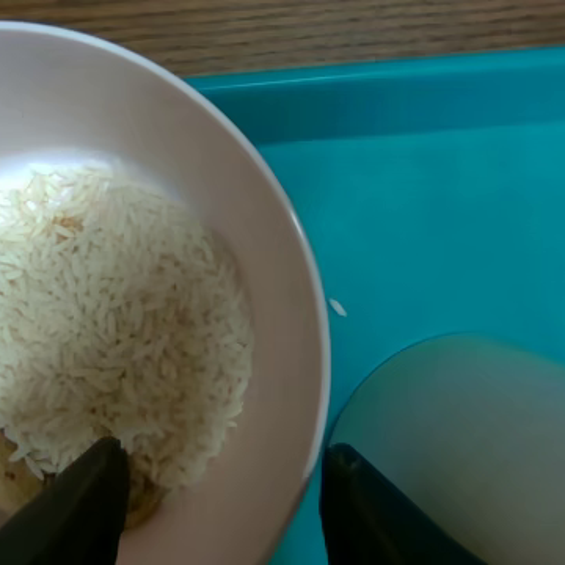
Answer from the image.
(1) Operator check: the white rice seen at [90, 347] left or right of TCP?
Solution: Left
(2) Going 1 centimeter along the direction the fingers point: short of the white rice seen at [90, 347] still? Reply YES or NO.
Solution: YES
